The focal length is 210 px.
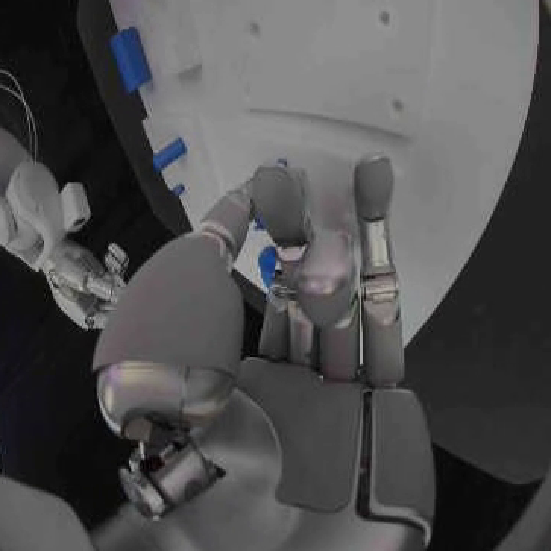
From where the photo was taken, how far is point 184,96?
0.476 feet

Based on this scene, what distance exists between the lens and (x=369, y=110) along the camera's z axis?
7.9 centimetres

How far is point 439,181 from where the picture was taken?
83 mm

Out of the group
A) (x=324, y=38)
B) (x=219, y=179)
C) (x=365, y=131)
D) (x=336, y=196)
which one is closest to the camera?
(x=324, y=38)

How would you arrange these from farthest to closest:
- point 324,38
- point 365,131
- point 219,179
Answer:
point 219,179, point 365,131, point 324,38

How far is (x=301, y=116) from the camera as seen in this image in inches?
4.13

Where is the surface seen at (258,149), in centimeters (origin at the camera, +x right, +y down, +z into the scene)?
(-1.1, -7.1, 13.8)

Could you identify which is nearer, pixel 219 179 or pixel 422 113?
pixel 422 113

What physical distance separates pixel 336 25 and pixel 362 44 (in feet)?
0.044

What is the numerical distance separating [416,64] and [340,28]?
3.4 centimetres

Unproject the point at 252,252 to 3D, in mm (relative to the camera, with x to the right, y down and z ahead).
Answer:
(-28, -22, 259)

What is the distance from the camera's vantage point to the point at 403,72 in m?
0.060

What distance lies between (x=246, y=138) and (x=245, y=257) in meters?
0.155

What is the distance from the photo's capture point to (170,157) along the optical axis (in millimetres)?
178

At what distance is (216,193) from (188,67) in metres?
0.108

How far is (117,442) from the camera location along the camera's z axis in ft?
1.819

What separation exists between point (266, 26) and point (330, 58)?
3.8 cm

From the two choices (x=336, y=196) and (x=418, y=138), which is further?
(x=336, y=196)

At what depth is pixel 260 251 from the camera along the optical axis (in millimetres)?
247

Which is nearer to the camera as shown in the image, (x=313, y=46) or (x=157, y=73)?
(x=313, y=46)

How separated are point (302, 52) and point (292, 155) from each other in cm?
5.4

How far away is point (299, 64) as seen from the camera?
8.2cm

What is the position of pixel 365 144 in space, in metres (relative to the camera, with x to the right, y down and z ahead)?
(0.048, -0.053, 0.096)
